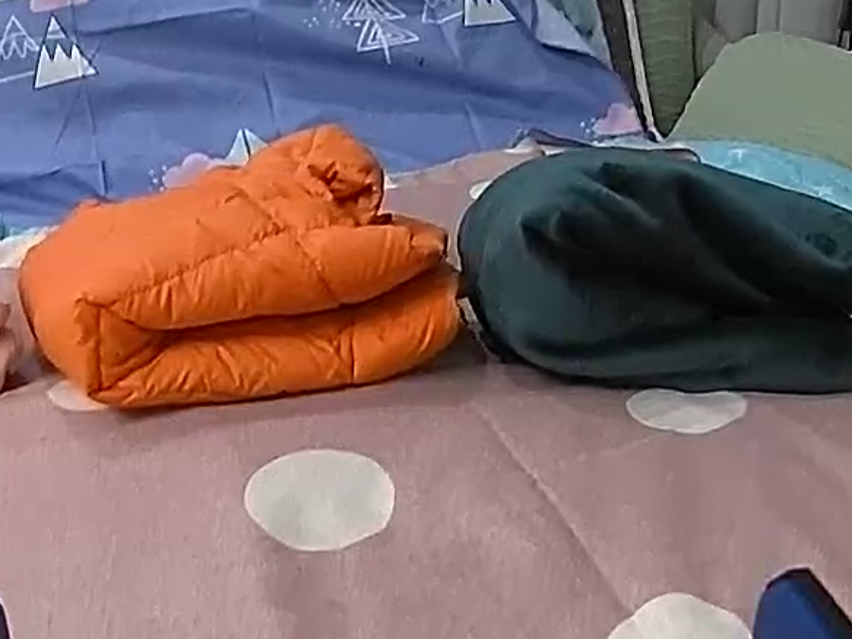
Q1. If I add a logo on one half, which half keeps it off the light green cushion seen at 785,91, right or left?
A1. left

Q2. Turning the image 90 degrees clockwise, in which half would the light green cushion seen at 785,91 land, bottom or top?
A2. bottom

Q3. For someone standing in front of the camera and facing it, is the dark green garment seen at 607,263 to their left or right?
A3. left

